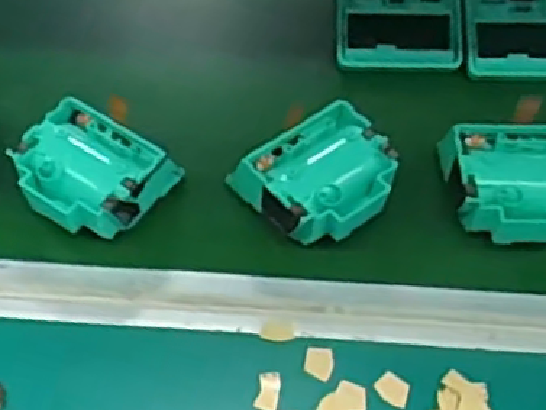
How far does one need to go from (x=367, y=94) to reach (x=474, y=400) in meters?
0.214

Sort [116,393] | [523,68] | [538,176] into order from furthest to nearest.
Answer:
1. [523,68]
2. [538,176]
3. [116,393]

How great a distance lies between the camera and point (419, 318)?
46.8cm

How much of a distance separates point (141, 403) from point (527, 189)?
236 millimetres

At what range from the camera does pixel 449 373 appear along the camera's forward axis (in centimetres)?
45.5

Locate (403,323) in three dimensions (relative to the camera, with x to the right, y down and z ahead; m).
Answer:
(0.069, 0.063, 0.467)

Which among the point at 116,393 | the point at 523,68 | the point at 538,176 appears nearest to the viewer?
the point at 116,393

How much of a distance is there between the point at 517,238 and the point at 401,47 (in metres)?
0.158

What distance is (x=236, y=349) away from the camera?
1.491ft

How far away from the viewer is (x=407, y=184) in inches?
21.07

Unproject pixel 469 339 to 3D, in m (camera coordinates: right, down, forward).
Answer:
(0.103, 0.071, 0.463)

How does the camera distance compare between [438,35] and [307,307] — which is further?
[438,35]

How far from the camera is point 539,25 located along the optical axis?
58.2 centimetres

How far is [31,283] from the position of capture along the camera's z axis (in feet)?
1.554

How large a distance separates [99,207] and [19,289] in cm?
6.5

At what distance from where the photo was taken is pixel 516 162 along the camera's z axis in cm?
49.3

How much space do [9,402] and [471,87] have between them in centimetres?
35.3

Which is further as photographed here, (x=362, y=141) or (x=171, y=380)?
(x=362, y=141)

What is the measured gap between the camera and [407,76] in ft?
1.923

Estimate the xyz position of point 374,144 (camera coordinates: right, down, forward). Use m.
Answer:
(0.056, -0.034, 0.493)

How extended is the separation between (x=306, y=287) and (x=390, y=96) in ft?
0.517

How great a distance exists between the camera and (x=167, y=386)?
44.1cm
